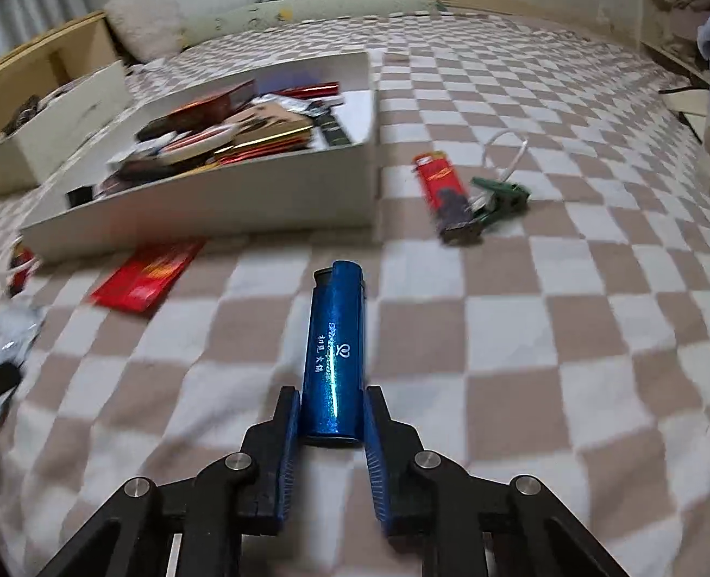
Query: How much distance separates the camera from point (155, 508)?
Result: It's roughly 5.3 cm from the lens.
Query: Is the separation between point (165, 264) and the camera under 8.1 cm?
Result: No
Query: Camera distance of point (246, 167)?
Result: 15.1 cm, roughly.
Query: what depth is point (86, 432) at
Result: Maybe 10.6 cm.
Query: Is point (178, 340) or point (198, 468) the nearer one?
Result: That would be point (198, 468).
